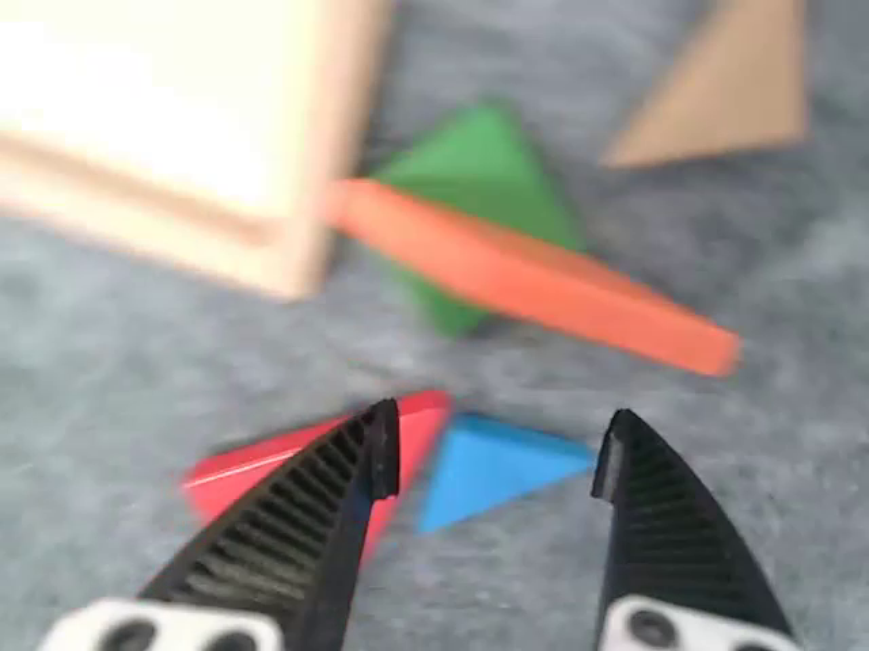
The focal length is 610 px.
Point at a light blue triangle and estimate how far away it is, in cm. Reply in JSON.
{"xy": [493, 461], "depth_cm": 14.4}
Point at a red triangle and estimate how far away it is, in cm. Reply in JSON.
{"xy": [219, 480], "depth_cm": 14.6}
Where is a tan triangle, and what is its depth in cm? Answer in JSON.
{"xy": [731, 95], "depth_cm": 11.3}
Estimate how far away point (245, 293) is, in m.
0.137
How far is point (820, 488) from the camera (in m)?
0.153
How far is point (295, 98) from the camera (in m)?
0.118
